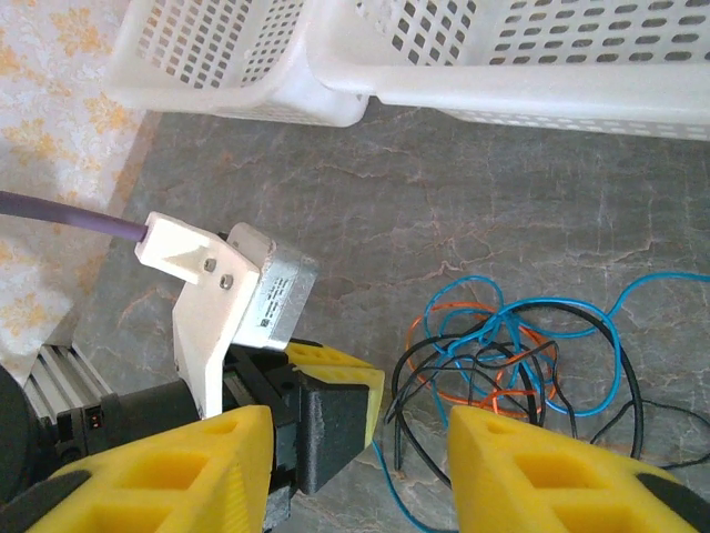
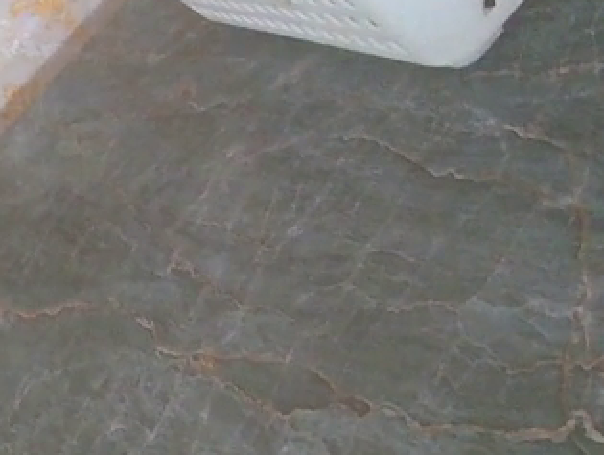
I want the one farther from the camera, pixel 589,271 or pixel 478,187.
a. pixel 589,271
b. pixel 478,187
b
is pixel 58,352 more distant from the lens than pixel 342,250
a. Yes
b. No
a
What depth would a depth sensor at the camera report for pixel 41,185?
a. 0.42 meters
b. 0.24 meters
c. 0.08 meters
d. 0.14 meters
a
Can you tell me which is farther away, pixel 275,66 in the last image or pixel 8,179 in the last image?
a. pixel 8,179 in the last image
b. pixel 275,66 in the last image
a
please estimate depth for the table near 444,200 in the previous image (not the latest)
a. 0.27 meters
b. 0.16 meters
a
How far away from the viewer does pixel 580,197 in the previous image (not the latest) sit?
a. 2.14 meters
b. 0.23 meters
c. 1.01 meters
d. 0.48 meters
b
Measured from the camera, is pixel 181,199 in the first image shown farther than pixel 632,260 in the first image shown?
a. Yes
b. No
a
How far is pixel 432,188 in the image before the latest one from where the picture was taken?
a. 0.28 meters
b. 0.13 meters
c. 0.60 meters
a
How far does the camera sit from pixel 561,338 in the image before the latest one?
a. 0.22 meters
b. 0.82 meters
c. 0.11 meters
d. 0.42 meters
a
